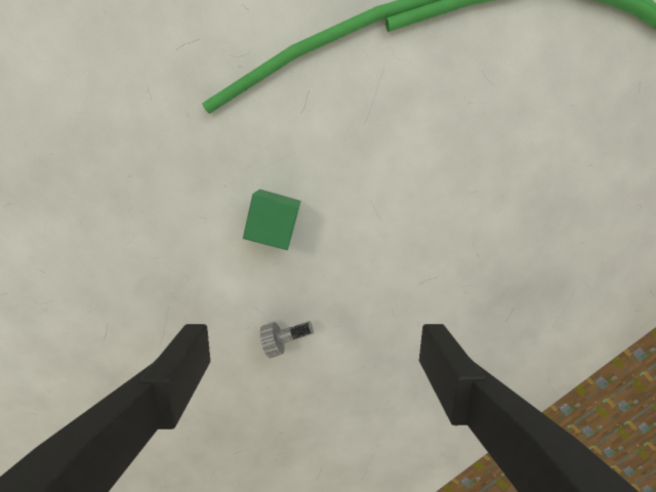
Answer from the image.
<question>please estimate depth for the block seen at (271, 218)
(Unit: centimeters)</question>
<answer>I'd say 18.1 centimeters.</answer>
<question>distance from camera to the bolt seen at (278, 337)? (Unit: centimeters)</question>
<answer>I'd say 21.8 centimeters.</answer>
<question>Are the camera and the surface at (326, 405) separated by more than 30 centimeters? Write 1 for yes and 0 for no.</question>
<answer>0</answer>
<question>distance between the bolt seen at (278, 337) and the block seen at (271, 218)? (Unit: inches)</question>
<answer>Roughly 3.5 inches in a straight line.</answer>
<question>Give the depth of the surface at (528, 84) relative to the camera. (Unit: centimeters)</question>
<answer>Estimated at 19.3 centimeters.</answer>
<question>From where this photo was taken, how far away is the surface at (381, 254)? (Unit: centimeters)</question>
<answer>22.1 centimeters from the camera.</answer>
